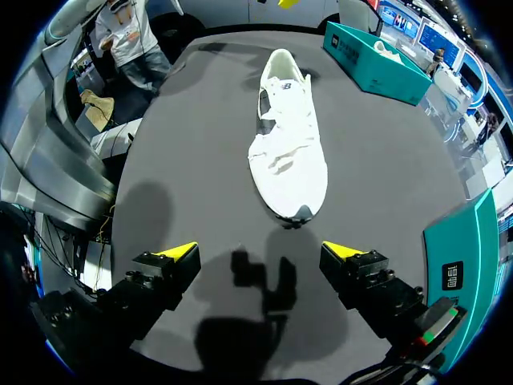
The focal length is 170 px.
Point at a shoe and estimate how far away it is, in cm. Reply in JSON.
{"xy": [285, 156], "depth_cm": 20.1}
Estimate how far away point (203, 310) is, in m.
0.182
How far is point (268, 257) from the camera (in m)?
0.216
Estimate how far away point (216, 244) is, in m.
0.225
